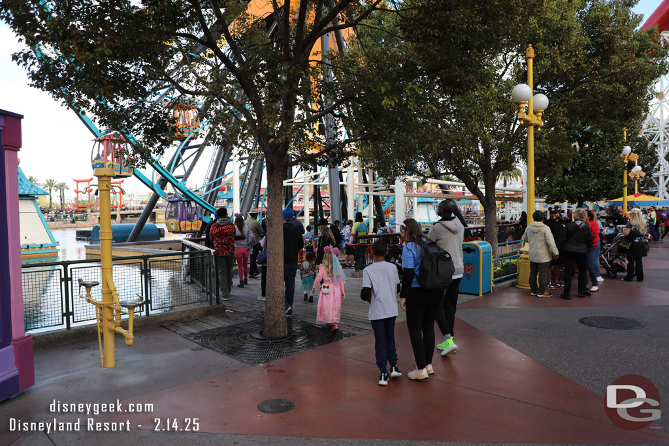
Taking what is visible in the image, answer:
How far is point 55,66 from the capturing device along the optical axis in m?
6.11

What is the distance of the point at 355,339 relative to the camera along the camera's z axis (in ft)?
21.2

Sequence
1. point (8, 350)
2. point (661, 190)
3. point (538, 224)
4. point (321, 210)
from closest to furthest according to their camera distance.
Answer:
point (8, 350) → point (538, 224) → point (321, 210) → point (661, 190)

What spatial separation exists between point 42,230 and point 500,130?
21982mm

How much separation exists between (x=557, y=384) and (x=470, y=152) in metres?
9.31

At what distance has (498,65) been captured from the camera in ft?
46.1

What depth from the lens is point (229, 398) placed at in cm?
449

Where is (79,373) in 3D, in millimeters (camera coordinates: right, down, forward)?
(-2960, 1751, 5168)

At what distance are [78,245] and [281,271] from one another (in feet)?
108

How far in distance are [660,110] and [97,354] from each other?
199ft

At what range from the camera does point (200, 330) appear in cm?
705

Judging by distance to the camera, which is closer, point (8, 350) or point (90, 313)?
point (8, 350)

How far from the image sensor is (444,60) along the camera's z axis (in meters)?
6.54

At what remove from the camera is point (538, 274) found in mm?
9820

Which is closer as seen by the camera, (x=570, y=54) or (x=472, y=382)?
(x=472, y=382)

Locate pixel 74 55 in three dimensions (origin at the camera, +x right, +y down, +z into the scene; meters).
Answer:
(-3.13, -2.01, 5.36)

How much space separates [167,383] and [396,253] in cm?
812

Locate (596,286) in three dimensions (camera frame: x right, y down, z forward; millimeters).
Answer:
(5746, 1392, 9781)

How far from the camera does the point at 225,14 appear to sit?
7426 millimetres

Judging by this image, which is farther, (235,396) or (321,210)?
(321,210)

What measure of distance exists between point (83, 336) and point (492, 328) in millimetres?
6184

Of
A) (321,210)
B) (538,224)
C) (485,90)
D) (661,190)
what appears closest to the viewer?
(538,224)

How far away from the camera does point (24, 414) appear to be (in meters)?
4.12
